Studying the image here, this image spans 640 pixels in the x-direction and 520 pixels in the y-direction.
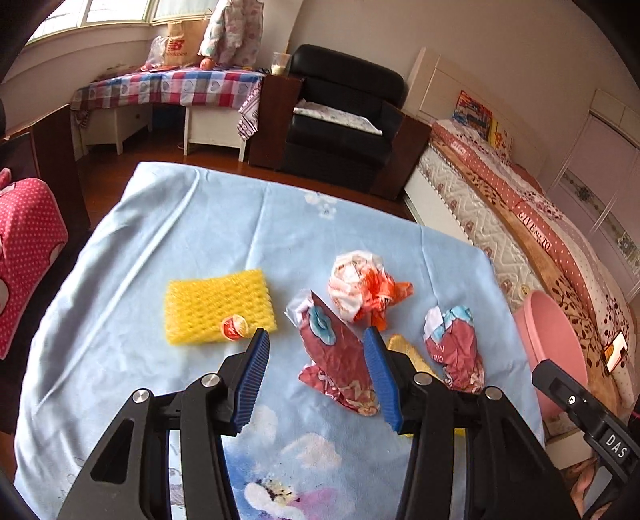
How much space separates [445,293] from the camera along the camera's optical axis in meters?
0.265

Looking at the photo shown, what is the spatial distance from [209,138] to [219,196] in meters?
1.259

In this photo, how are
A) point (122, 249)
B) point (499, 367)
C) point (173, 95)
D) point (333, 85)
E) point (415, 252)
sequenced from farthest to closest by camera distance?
point (333, 85) → point (173, 95) → point (415, 252) → point (499, 367) → point (122, 249)

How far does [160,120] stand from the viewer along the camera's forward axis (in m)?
1.327

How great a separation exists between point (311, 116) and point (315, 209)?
1.037m

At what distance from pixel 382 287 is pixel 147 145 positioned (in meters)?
1.796

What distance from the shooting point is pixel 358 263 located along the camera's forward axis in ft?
0.645

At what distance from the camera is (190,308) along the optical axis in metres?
0.156

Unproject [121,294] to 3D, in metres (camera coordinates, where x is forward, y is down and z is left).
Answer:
(0.153, 0.018, 0.160)

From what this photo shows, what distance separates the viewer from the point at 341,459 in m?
0.128

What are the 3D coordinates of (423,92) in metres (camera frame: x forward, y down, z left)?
(1.354, -1.335, -0.783)

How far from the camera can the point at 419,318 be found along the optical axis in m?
0.229

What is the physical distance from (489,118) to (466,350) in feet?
7.170

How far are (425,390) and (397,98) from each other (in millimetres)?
1911

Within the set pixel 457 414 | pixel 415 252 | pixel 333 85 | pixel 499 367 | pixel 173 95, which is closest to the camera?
pixel 457 414

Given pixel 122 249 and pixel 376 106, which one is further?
pixel 376 106

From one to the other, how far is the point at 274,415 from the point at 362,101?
68.97 inches

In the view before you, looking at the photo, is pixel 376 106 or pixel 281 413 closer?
pixel 281 413

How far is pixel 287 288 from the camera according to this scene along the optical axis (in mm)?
209

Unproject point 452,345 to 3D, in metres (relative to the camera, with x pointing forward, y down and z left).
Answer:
(0.181, 0.062, -0.113)

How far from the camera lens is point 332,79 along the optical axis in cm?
126.7

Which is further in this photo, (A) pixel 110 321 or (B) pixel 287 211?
(B) pixel 287 211

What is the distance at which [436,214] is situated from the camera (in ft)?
3.572
